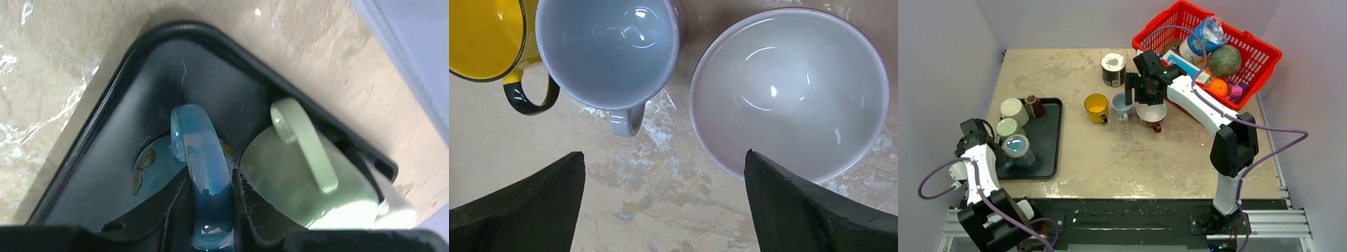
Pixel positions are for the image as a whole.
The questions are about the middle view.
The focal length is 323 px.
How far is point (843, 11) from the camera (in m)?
0.235
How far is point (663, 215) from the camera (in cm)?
33.1
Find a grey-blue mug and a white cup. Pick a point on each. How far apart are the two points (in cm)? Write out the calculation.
Grey-blue mug: pixel (607, 29), depth ≈ 23.9 cm
White cup: pixel (790, 94), depth ≈ 25.3 cm
Difference across the image ≈ 14.9 cm
Depth difference = 25.3 - 23.9 = 1.4 cm
Distance = √(difference across the image² + depth difference²) = √(14.9² + 1.4²) = 15.0 cm
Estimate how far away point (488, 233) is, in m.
0.070
